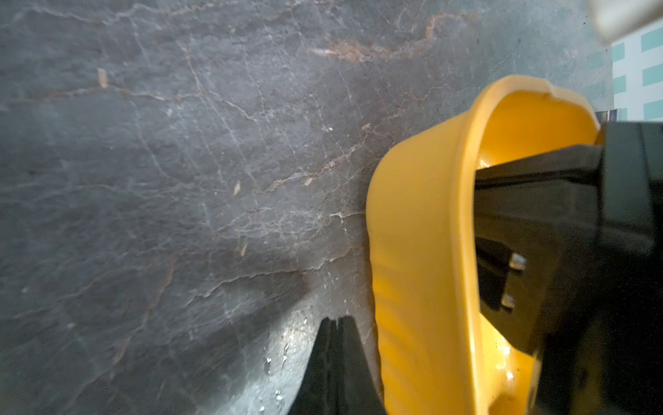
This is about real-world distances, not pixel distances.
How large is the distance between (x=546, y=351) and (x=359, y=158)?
0.11m

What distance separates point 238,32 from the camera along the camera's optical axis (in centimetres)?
10.0

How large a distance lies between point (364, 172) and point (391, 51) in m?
0.08

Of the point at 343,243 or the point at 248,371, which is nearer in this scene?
the point at 248,371

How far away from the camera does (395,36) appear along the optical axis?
0.483ft

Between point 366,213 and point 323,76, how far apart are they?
7.1cm

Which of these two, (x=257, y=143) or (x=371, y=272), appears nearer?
(x=257, y=143)

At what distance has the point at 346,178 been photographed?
12.7 centimetres

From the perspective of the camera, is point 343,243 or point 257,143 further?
point 343,243

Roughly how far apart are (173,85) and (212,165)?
31 millimetres

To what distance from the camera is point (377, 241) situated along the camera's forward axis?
0.12 m

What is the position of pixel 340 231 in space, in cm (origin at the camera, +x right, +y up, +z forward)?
(0.4, -1.5, 12.4)

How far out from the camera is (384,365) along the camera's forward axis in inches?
5.01

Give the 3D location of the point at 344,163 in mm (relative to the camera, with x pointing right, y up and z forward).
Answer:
(6, 19, 126)

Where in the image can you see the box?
(419, 233)

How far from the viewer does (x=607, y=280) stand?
0.07 m

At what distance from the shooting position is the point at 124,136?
8.1cm

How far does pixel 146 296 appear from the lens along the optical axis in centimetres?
8.3
